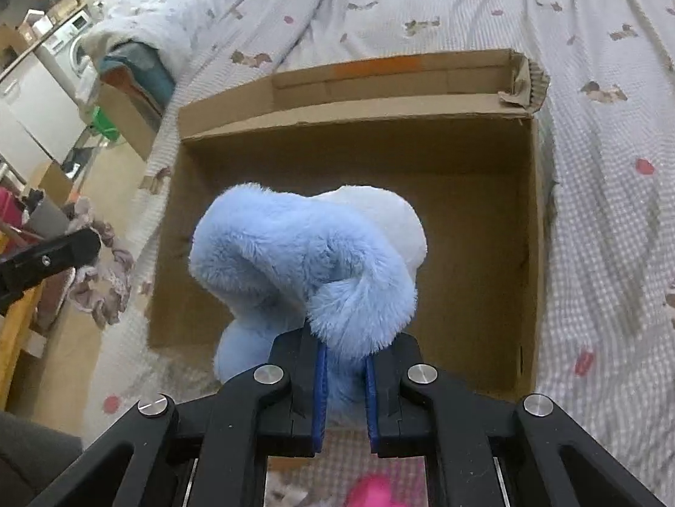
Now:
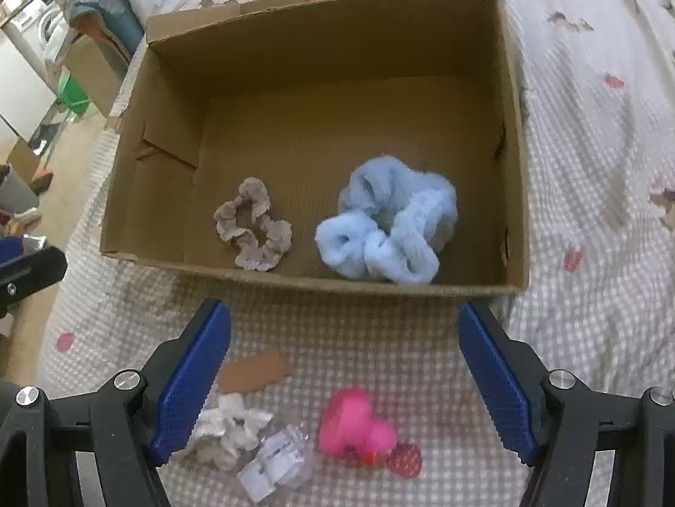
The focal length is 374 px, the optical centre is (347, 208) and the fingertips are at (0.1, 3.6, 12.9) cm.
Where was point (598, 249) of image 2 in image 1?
[609, 354]
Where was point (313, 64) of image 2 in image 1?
[346, 164]
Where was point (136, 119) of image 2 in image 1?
[173, 216]
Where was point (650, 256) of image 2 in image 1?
[657, 361]
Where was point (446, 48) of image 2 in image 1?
[478, 157]
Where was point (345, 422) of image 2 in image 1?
[368, 502]
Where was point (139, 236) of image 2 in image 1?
[181, 332]
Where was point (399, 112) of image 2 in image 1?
[429, 213]
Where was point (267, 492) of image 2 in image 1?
out of view
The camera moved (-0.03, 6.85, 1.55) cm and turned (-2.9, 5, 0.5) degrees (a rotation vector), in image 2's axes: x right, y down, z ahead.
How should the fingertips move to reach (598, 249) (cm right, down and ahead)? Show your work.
Same point in image 1: (609, 354)
Lens distortion: too large to triangulate
Depth by eye ≈ 21.0 cm
Right of the camera ≈ 17.0 cm
Down from the camera ≈ 2.8 cm
Offset = (right, down, depth) − fingertips = (17.0, 2.8, 21.0) − (0.1, 3.6, 12.9) = (16.9, -0.8, 8.1) cm
Would the fingertips close on that exact spot? no
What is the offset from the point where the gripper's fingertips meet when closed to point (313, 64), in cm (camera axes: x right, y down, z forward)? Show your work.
Same point in image 1: (346, 164)
Lens distortion: too large to triangulate
Depth by eye ≈ 30.2 cm
Right of the camera ≈ -2.9 cm
Down from the camera ≈ -12.3 cm
Offset = (right, down, depth) − fingertips = (-2.9, -12.3, 30.2) − (0.1, 3.6, 12.9) = (-3.0, -15.9, 17.3) cm
Would the fingertips close on that exact spot? no
